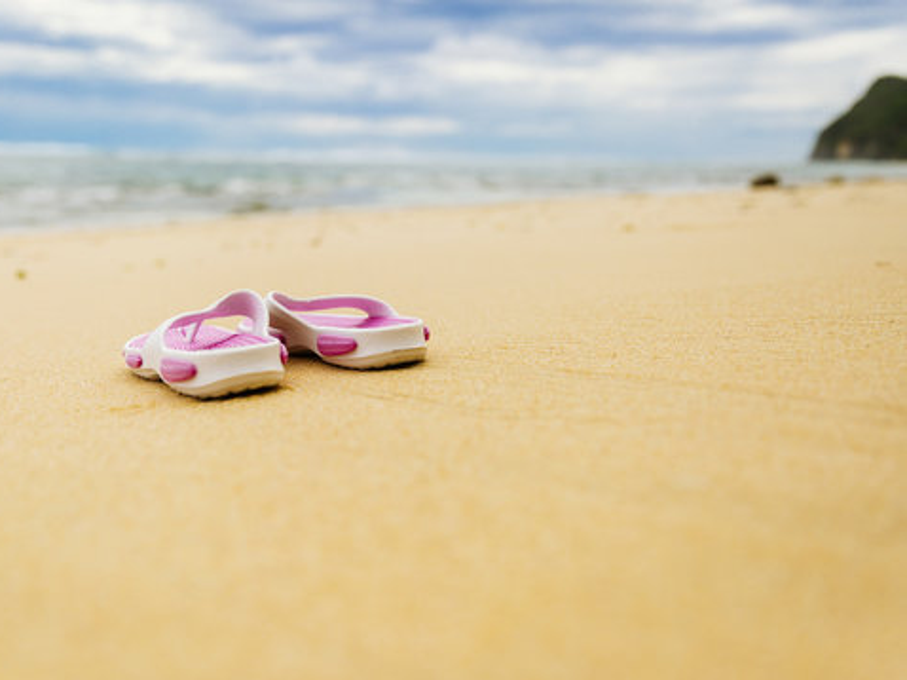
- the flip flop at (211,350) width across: 0.083 meters.
